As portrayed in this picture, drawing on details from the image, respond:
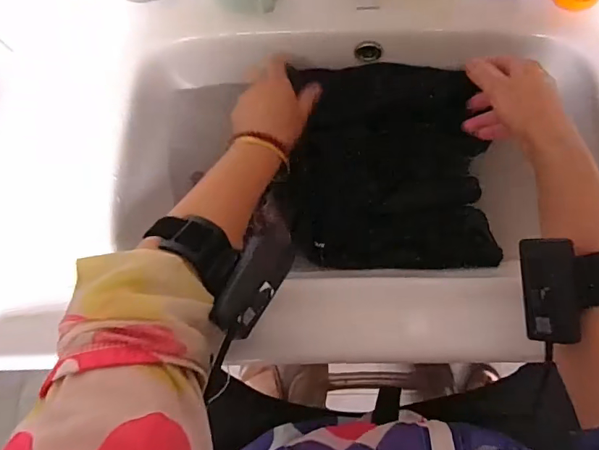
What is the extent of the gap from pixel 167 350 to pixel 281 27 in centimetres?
37.7

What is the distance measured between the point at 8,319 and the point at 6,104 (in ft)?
0.657

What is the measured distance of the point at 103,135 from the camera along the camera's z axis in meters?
0.539

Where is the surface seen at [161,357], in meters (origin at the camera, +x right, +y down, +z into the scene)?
(-0.077, 0.075, 0.275)

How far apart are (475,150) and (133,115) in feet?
1.199

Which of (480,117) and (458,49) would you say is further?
(458,49)

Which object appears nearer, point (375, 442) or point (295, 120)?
point (375, 442)

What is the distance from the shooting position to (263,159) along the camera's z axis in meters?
0.419

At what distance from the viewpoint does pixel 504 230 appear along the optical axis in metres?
0.455

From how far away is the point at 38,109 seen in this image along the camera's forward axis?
48.3 cm

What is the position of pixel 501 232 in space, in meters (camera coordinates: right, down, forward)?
(0.223, 0.008, 0.458)

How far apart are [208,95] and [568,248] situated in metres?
0.431

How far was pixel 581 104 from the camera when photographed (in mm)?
414

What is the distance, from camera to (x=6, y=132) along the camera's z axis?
1.509 feet

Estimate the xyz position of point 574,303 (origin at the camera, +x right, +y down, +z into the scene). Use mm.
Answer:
(187, 54, 279)

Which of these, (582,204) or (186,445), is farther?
(582,204)

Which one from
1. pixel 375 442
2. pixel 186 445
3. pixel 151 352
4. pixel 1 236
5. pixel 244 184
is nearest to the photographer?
pixel 186 445

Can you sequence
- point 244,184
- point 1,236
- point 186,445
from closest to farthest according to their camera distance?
point 186,445 < point 244,184 < point 1,236

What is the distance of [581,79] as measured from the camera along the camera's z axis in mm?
413

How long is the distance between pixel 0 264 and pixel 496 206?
0.489 m

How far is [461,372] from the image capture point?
1034mm

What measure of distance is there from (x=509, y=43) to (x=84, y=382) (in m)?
0.480

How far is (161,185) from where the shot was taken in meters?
0.507
